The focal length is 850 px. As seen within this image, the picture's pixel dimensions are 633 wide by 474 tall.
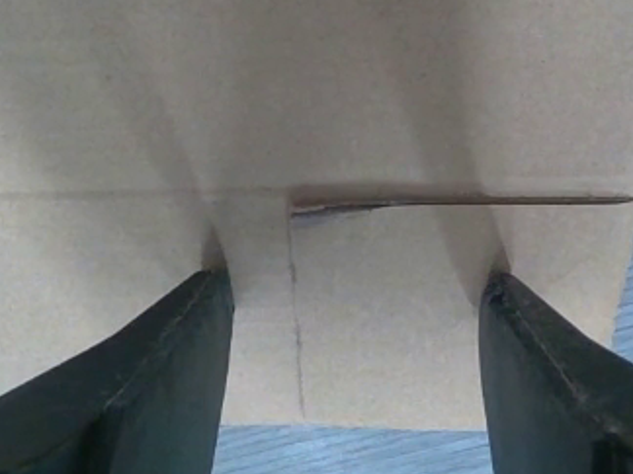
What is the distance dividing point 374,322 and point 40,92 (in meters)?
0.069

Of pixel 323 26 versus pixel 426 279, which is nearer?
pixel 323 26

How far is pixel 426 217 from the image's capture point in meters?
0.140

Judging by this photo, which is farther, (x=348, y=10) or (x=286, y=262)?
(x=286, y=262)

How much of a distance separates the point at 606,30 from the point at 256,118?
53mm

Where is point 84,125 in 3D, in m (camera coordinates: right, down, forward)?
(-0.035, -0.017, 0.131)

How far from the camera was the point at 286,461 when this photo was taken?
184mm

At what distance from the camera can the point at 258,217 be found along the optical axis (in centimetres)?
14.1

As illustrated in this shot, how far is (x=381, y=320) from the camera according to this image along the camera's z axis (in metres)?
0.155

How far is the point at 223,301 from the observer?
14.4 centimetres

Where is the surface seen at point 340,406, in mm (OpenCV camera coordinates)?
(5, 33, 169)

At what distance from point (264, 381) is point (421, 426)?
3.4 centimetres

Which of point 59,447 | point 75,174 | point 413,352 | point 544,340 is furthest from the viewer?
point 413,352

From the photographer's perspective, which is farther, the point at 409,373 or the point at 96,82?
the point at 409,373

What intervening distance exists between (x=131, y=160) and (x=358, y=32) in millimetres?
42

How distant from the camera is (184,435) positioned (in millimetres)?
115

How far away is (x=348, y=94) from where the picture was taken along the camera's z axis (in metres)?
0.126

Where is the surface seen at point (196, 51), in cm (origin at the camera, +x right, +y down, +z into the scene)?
(-1.7, -2.7, 12.2)

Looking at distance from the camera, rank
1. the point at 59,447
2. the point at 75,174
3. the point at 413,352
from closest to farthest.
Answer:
the point at 59,447, the point at 75,174, the point at 413,352

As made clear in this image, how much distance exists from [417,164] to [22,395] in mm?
68

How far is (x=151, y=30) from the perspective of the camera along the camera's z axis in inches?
4.72

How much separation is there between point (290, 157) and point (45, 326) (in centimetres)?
6.0

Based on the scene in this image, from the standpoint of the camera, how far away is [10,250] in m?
0.147
